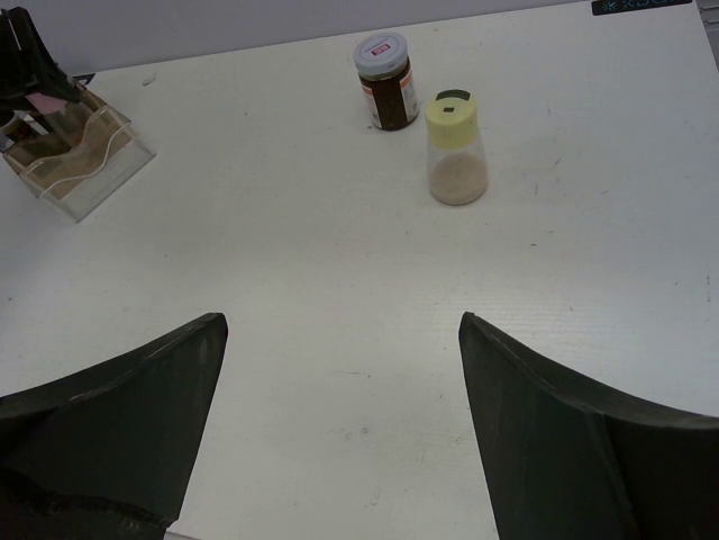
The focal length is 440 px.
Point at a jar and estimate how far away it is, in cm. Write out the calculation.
Position in the image: (383, 64)
Edge pixels: (376, 35), (399, 128)
Size in pixels = √((399 - 376)² + (128 - 35)²) = 96 px
Actual size ≈ 10.6 cm
Depth = focal length × actual size / size in pixels = 440 × 10.6 / 96 = 48.6 cm
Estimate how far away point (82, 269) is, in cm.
57.4
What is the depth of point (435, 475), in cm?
34.5
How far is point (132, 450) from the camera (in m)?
0.09
